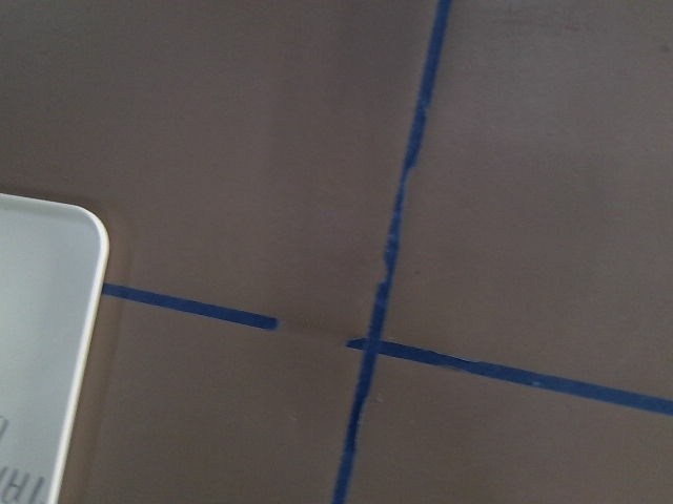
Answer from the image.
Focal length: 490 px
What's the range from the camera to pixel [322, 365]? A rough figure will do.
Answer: Roughly 36 cm
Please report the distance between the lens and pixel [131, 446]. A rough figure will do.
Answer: Roughly 38 cm
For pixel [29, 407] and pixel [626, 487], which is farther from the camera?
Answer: Pixel [29, 407]
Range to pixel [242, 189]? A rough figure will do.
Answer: Roughly 38 cm
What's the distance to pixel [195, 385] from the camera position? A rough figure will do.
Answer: Roughly 37 cm
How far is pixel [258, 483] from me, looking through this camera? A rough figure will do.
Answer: Roughly 36 cm
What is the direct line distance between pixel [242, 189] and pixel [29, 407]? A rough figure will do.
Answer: Roughly 25 cm
